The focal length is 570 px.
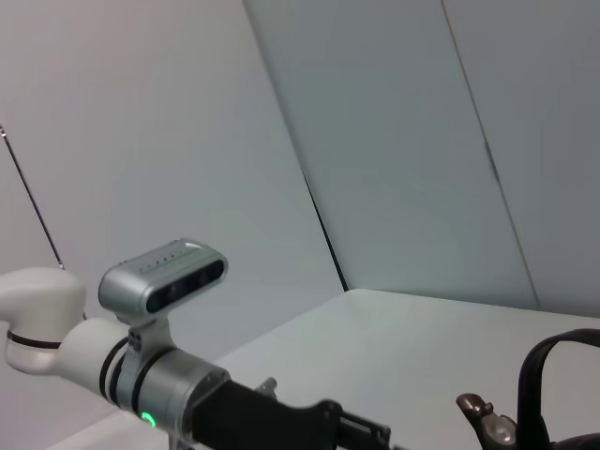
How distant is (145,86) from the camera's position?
0.855m

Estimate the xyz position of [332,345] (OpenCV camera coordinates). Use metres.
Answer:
(0.036, 0.163, 0.777)

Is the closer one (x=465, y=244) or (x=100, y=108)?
(x=465, y=244)

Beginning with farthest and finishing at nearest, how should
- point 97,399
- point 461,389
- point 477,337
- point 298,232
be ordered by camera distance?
point 298,232 > point 97,399 > point 477,337 > point 461,389

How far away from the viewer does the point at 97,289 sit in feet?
2.684

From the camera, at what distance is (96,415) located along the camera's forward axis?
809 mm

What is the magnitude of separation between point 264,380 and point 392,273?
276 mm

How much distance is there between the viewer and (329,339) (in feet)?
2.631

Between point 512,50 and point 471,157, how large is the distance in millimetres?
138

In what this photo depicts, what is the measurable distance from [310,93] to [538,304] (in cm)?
45.2

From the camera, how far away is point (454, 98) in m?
0.659

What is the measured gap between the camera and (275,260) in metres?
0.954

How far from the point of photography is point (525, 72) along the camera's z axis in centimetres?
57.2

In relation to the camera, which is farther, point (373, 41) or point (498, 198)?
point (373, 41)

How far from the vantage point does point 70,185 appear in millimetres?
804

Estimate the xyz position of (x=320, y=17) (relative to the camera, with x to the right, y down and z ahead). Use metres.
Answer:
(0.019, -0.292, 0.798)

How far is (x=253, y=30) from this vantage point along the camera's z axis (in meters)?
0.943

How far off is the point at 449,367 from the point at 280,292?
0.409m

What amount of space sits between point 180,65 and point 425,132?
403 millimetres

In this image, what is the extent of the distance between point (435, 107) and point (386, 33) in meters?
0.113

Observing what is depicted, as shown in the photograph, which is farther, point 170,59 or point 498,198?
point 170,59

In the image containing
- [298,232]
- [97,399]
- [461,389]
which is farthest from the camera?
[298,232]

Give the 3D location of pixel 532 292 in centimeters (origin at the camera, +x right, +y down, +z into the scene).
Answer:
(26.8, 7.8, 67.6)
